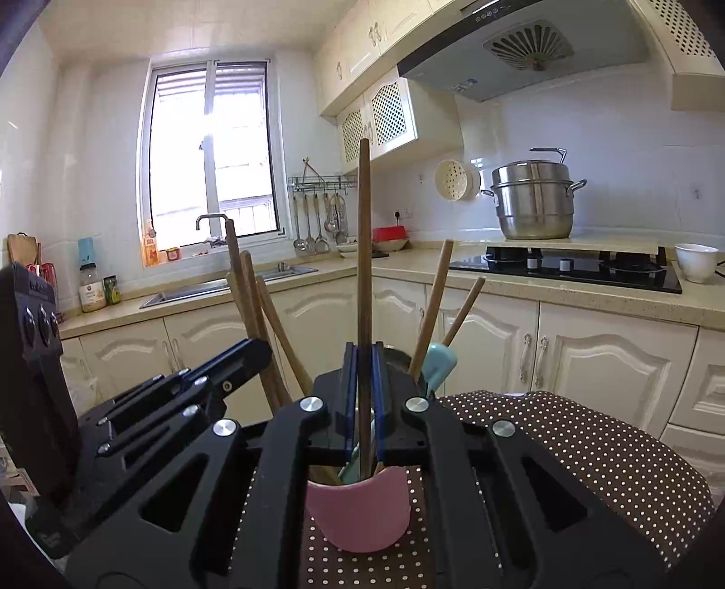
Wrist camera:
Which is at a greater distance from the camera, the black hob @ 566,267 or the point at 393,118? Looks like the point at 393,118.
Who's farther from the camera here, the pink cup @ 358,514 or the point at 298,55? Looks like the point at 298,55.
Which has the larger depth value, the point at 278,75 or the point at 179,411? The point at 278,75 sits farther back.
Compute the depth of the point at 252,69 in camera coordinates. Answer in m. Around 1.44 metres.
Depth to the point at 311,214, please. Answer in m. It's 1.67 metres away.
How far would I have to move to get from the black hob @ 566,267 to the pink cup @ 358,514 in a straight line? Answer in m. Somewhere around 0.68 metres.
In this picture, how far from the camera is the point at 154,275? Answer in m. The camera is 1.22 metres from the point at 154,275.
